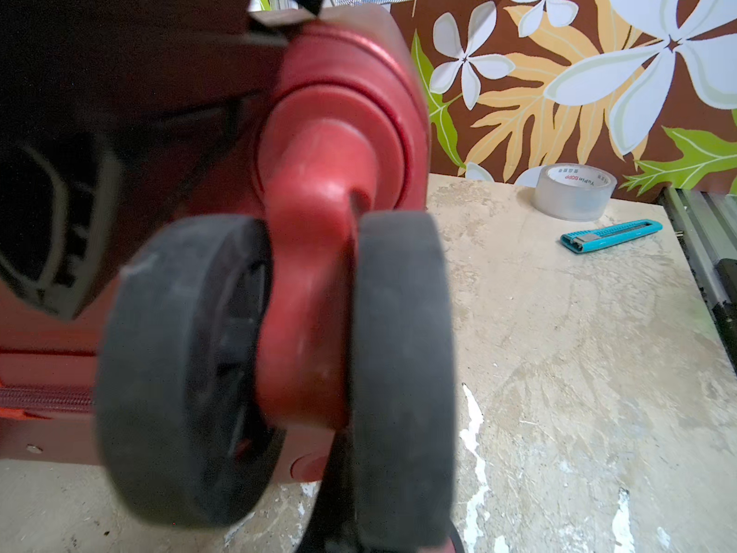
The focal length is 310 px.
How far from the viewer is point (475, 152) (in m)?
0.632

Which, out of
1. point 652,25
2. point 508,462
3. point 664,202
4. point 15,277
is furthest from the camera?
point 664,202

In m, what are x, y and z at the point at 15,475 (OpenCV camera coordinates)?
(-0.270, 0.142, 0.222)

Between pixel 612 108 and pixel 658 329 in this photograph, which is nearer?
pixel 658 329

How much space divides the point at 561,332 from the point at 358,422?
33.6cm

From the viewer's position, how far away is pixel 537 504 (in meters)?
0.209

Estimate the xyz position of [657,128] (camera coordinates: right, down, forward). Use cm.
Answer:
(43.7, -21.0, 49.1)

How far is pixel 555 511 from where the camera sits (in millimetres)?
207

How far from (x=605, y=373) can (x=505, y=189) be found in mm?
352

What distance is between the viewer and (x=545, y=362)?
0.289 m

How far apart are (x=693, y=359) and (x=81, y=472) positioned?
51.2 centimetres

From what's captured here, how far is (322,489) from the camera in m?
0.070

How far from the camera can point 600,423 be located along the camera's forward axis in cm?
24.8

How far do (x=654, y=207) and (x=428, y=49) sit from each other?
439mm

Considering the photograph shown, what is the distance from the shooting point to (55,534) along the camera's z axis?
7.73 inches

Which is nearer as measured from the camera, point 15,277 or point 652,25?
point 15,277

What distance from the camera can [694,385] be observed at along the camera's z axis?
271mm
